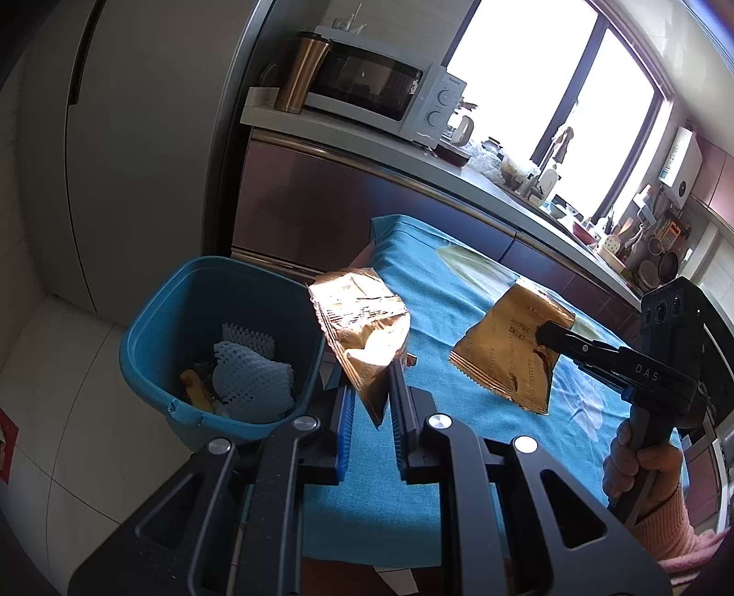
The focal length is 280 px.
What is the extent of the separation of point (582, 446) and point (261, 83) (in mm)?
867

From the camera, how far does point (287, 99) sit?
0.483m

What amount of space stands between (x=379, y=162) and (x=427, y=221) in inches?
7.28

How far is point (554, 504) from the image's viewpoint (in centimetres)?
4.7

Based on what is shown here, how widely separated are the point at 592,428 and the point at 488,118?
50.40 inches

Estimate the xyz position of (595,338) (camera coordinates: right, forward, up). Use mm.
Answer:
(466, 443, -84)

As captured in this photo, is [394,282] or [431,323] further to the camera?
[394,282]

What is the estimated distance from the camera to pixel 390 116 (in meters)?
0.637

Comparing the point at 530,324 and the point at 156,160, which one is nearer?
the point at 530,324

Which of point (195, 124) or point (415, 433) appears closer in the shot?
point (415, 433)

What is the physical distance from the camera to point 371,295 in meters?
0.137

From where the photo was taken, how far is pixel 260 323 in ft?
1.146

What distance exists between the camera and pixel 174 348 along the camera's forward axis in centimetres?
28.0

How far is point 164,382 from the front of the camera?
0.262 meters

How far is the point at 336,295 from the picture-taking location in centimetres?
13.0

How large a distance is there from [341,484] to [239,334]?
272mm

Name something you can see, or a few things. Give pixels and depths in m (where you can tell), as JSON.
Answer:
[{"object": "gold foil wrapper", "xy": [363, 326], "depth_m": 0.123}, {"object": "blue bin", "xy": [220, 339]}]

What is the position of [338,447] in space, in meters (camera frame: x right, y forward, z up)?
(-0.009, 0.072, -0.043)
